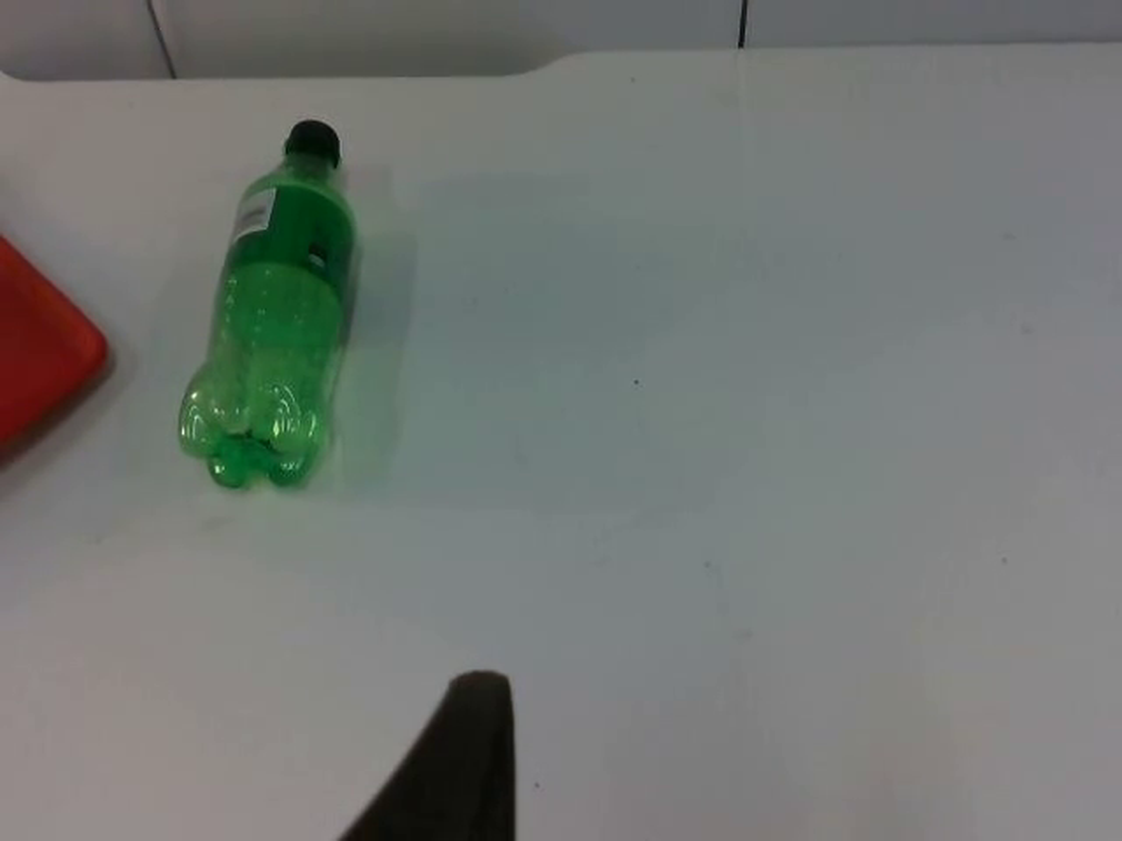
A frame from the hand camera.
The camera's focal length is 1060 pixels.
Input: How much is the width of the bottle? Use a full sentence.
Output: Width-wise, the bottle comes in at 6.0 centimeters.
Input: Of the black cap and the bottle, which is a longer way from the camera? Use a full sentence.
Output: In terms of distance to the camera, between the black cap and the bottle the larger belongs to the black cap.
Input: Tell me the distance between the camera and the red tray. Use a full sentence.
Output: The estimated depth of the red tray from the camera is 55.1 centimeters.
